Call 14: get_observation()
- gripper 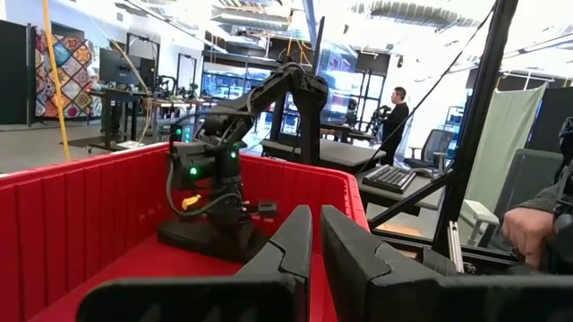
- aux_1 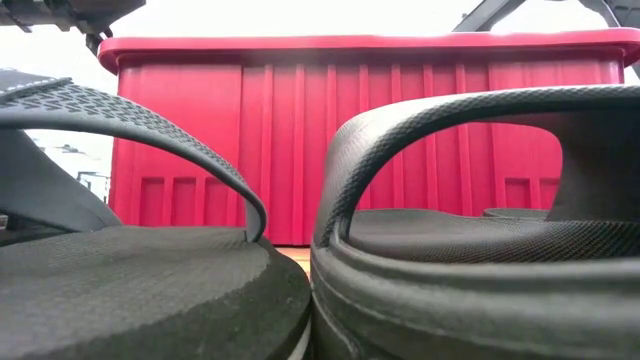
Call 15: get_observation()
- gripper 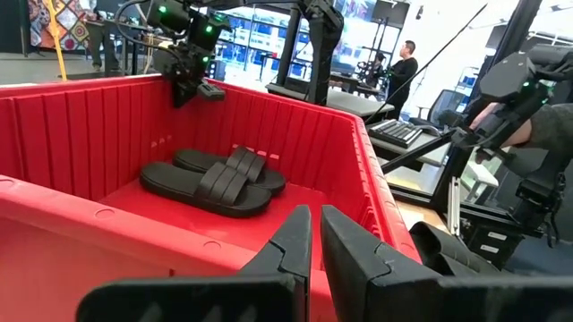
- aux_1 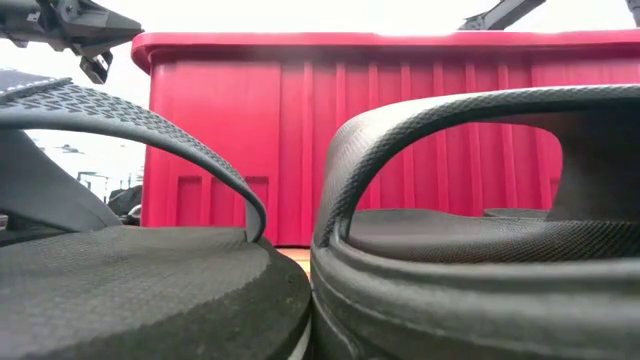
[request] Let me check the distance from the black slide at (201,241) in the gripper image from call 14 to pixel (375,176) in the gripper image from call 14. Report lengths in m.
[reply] They're about 0.86 m apart.
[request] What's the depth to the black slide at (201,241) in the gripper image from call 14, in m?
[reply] 0.57 m or so.
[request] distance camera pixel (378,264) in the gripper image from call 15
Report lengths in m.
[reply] The camera is 0.06 m from pixel (378,264) in the gripper image from call 15.
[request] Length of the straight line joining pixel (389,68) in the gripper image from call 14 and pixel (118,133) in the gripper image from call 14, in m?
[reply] About 5.06 m.
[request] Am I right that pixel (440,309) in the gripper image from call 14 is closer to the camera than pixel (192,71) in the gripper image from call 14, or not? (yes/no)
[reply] Yes.
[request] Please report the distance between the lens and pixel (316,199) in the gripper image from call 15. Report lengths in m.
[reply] Approximately 0.63 m.
